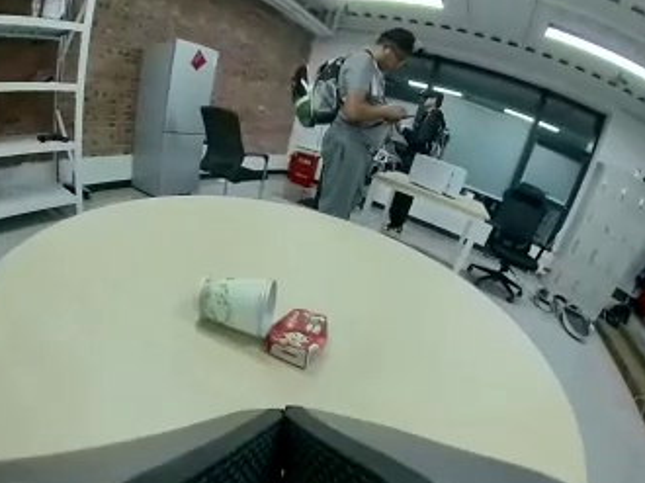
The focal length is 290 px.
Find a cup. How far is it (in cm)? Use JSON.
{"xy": [239, 300], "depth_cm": 34.6}
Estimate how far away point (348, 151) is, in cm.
170.1
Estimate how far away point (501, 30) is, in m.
2.597
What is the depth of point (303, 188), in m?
4.598
